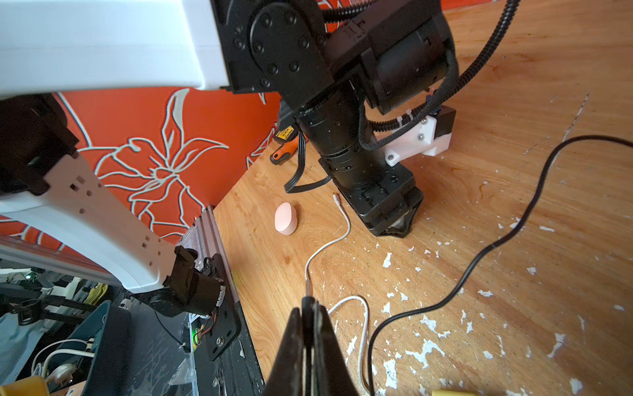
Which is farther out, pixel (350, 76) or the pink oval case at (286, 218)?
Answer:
the pink oval case at (286, 218)
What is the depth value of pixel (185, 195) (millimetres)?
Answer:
approximately 647 millimetres
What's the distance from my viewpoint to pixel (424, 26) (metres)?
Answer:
approximately 0.160 metres
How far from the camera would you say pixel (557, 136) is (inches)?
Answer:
approximately 9.9 inches
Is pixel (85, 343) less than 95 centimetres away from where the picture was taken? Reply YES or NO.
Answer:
YES
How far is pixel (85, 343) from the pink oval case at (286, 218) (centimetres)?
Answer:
approximately 65.0 centimetres
